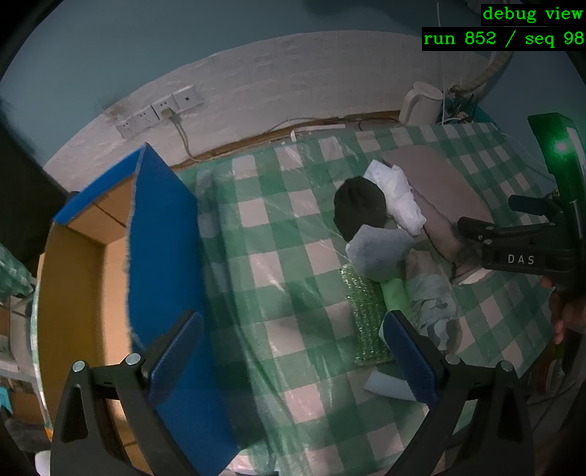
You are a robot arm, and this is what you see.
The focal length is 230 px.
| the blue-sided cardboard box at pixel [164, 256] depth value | 16.8cm |
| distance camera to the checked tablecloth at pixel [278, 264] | 22.8cm |
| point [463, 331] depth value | 18.1cm |
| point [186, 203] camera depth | 23.7cm |
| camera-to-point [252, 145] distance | 81.1cm |
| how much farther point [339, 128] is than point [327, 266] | 57.1cm |
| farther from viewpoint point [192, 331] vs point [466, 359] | point [466, 359] |
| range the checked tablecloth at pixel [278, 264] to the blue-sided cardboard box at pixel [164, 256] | 11.1cm |
